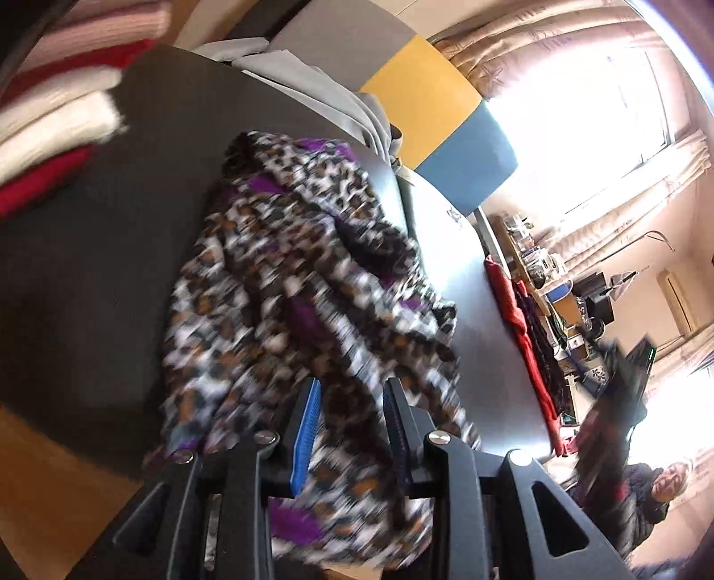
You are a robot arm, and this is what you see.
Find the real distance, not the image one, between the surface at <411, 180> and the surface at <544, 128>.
Approx. 102.3 centimeters.
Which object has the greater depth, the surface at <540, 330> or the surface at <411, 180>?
The surface at <411, 180>.
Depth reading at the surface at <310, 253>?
Approx. 14.4 centimeters.
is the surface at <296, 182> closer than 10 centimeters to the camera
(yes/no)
No.
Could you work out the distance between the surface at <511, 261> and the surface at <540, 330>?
Approx. 82.5 centimeters.
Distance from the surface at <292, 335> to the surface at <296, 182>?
Approx. 10.0 centimeters.
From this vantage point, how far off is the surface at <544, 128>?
Approx. 95.9 centimeters.
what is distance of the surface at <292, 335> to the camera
Approx. 13.5 centimeters.
